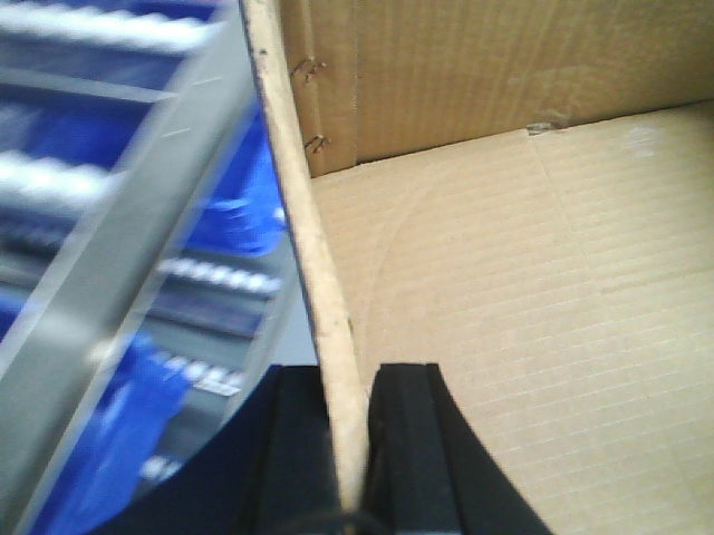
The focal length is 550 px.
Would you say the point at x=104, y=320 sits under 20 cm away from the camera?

no

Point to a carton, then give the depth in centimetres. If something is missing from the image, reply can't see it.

x=536, y=336, 28 cm

